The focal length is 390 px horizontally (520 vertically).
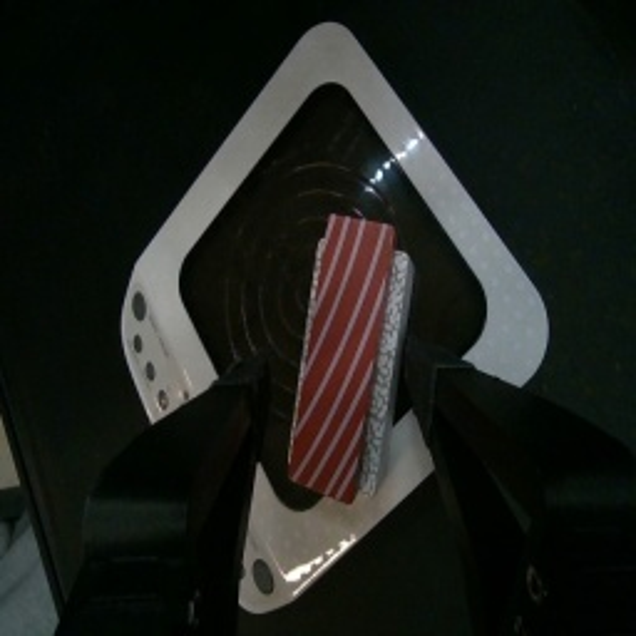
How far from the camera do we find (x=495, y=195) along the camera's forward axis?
0.178 meters

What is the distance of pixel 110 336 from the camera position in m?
0.247

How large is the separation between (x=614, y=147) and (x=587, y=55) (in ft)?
0.110

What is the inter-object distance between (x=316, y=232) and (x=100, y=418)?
169 mm

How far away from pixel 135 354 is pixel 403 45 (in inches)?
7.42

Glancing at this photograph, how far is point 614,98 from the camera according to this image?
165 millimetres

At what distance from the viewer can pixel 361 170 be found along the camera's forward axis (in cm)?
18.3

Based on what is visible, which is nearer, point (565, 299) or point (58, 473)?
point (565, 299)

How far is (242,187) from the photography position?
0.659 ft

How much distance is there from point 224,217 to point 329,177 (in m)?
0.057

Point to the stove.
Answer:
[214,237]

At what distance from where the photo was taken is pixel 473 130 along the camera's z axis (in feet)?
0.599

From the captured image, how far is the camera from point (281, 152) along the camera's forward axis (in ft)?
0.641

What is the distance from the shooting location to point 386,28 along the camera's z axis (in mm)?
199

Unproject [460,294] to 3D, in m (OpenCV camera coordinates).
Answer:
(0.060, -0.007, 0.166)

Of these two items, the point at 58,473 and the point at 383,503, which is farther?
the point at 58,473

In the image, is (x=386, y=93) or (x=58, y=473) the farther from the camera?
(x=58, y=473)

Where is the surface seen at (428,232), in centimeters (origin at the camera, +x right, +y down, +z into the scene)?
(4.8, -2.8, 17.2)
